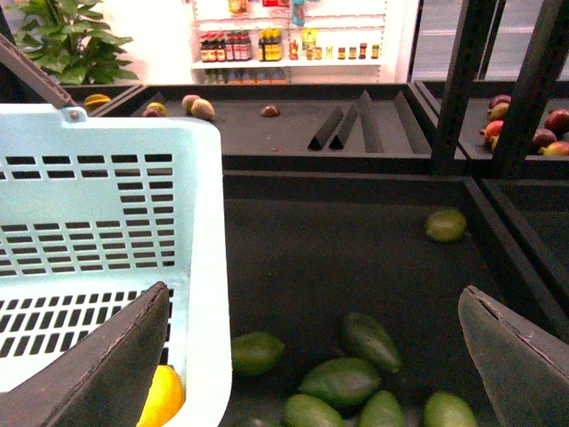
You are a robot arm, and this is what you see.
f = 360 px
the basket at 111,206 distance (gripper tips) (centimeters): 31.9
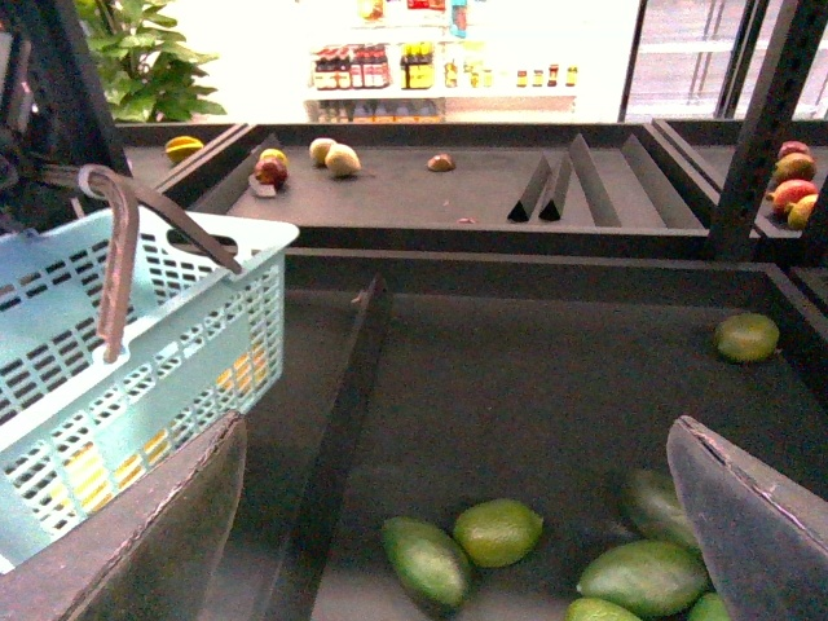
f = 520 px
the basket at 87,423 distance (gripper tips) (centimeters): 33.6
